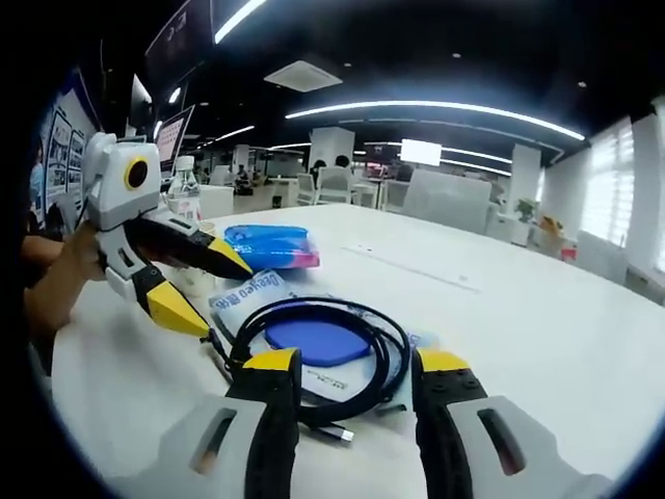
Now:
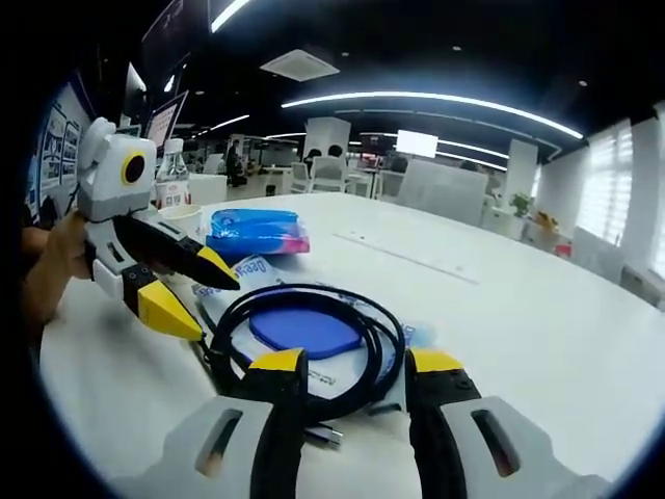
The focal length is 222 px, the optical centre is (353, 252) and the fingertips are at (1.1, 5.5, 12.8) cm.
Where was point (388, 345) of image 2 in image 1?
[395, 353]
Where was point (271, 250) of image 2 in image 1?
[283, 264]
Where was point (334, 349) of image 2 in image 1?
[344, 357]
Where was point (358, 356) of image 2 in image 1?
[368, 362]
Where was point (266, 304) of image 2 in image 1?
[280, 316]
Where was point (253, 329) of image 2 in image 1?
[268, 339]
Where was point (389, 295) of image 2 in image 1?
[396, 308]
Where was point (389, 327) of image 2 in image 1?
[395, 336]
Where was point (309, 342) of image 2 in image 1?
[321, 351]
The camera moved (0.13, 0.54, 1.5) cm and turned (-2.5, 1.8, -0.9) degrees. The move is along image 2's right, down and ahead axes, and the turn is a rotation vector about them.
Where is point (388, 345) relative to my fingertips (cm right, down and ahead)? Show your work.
Same point in image 1: (395, 353)
Lens distortion: small
With the camera's turn undone = (395, 353) rotated by (2.5, -1.8, 0.9) degrees = (386, 342)
Shift in y = 342 - 345 = -3 px, too small to triangulate
Depth by eye: about 16.2 cm
Right of the camera: about 2.7 cm
Down from the camera: about 7.3 cm
From the fingertips = (right, down, depth) - fingertips = (2.7, 7.3, 16.2) - (1.1, 5.5, 12.8) = (1.6, 1.8, 3.4) cm
Between the fingers? no
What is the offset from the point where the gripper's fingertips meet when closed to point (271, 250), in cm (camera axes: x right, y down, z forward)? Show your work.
Same point in image 1: (283, 264)
Lens distortion: small
With the camera's turn undone = (283, 264) rotated by (2.5, -1.8, 0.9) degrees = (275, 253)
Shift in x = 275 - 271 = 4 px, too small to triangulate
Depth by eye: about 25.3 cm
Right of the camera: about -9.8 cm
Down from the camera: about -0.4 cm
From the fingertips = (right, down, depth) - fingertips = (-9.8, -0.4, 25.3) - (1.1, 5.5, 12.8) = (-10.9, -5.9, 12.5) cm
Between the fingers? no
